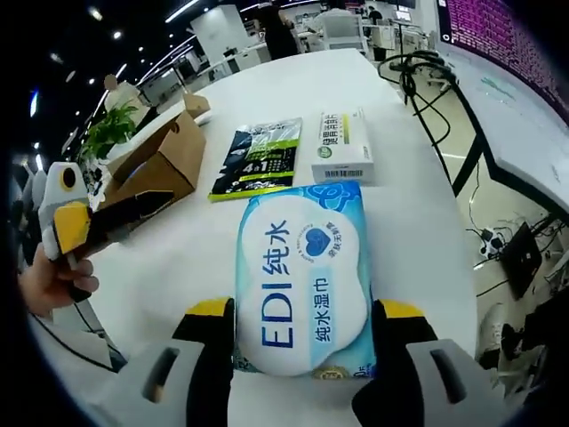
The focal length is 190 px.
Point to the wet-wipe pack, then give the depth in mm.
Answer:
(304, 286), 92 mm

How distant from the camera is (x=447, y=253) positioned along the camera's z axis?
0.129m

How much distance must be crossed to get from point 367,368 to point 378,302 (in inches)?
1.56

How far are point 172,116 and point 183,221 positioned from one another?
2.691ft

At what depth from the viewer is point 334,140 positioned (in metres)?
0.193

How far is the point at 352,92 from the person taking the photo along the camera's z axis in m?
0.303

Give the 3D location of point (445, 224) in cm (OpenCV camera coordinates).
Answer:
(14.3, 0.7, 14.2)

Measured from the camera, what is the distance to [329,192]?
120 mm

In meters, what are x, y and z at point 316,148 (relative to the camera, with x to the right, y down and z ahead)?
(0.019, -0.075, 0.193)

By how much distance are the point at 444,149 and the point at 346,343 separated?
1.689 metres

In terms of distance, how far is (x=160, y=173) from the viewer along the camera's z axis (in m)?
0.216

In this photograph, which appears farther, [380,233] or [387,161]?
[387,161]

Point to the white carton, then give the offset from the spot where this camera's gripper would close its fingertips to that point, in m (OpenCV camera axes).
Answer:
[344,144], offset (0.037, -0.134, 0.058)

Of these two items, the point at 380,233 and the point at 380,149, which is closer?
the point at 380,233

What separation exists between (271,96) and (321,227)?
0.408 m

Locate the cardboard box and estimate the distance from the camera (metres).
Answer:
(150, 168), 0.202 metres

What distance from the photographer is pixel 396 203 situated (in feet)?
0.552

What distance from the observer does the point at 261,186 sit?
218 mm

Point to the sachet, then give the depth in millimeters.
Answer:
(257, 158), 245 millimeters

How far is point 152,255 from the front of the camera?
219 mm

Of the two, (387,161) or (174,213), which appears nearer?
(387,161)
